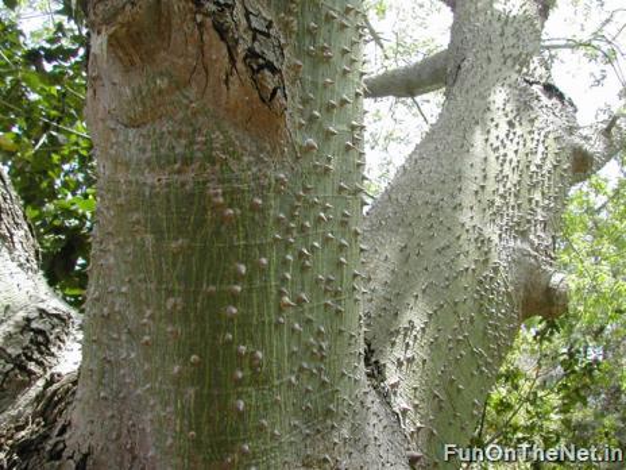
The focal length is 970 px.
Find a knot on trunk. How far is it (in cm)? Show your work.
Pixel: (537, 285)
Opposite edges: (517, 246), (553, 318)
Apparent size = √((553 - 517)² + (318 - 246)²) = 80 px
Physical size ≈ 13.8 cm
Distance from the camera = focal length · physical size / apparent size = 970 · 13.8 / 80 = 167.3 cm
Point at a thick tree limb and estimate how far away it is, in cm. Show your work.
Pixel: (410, 79)
Opposite edges: (366, 92), (447, 66)
Apparent size = √((447 - 366)² + (92 - 66)²) = 85 px
Physical size ≈ 20.6 cm
Distance from the camera = focal length · physical size / apparent size = 970 · 20.6 / 85 = 235.1 cm
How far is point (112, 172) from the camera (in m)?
1.23
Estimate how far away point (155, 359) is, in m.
1.21
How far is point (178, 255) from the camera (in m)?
1.19
